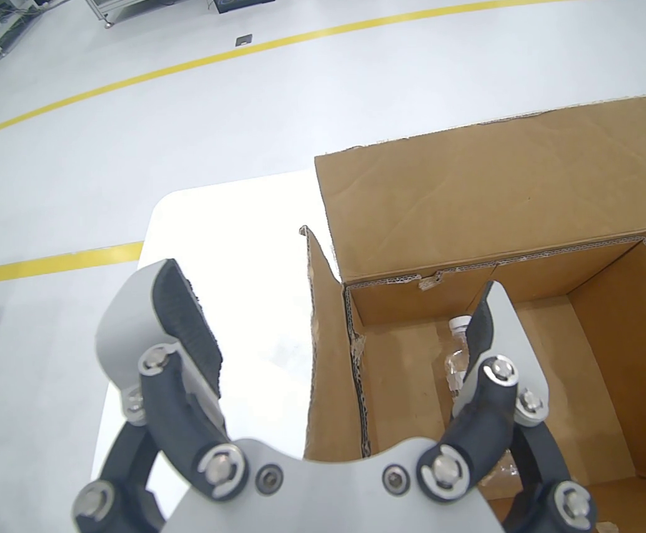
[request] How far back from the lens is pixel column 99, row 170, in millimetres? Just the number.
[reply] 1695
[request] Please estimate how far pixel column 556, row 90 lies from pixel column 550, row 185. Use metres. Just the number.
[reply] 1.657
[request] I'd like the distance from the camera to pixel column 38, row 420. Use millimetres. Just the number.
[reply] 1131
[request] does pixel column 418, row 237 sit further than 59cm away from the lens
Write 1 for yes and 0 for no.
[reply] 0
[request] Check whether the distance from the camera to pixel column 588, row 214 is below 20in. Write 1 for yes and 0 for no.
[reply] 1
